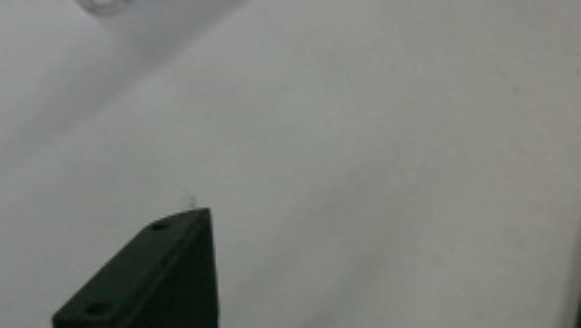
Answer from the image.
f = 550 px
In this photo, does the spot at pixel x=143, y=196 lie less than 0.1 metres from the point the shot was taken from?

Nope.

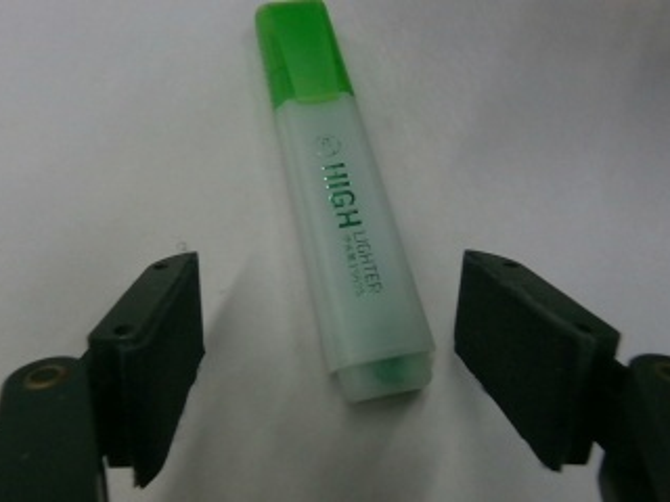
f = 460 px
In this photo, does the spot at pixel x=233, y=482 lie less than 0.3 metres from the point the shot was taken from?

Yep.

